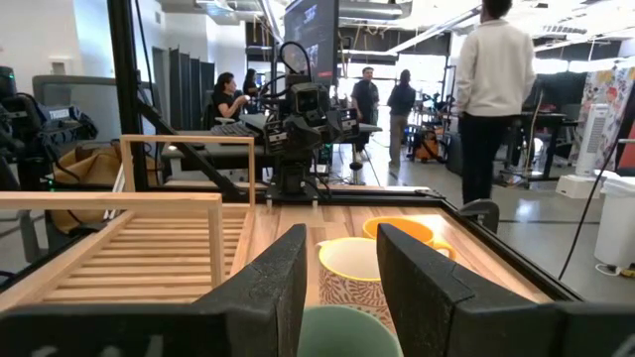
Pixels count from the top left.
Camera distance of pixel (572, 81) in m? Return JSON. -> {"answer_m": 4.78}
Tell me the distance from the camera to pixel (445, 60). Use m. Return JSON. -> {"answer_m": 5.51}
please estimate depth for pixel (342, 187)
Use m. Return JSON. -> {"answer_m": 0.90}
Does the camera see pixel (555, 29) from a shorter distance than pixel (603, 284)? Return JSON. -> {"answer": false}
Pixel (624, 241) is how far from the camera in m? Return JSON. -> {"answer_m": 2.36}
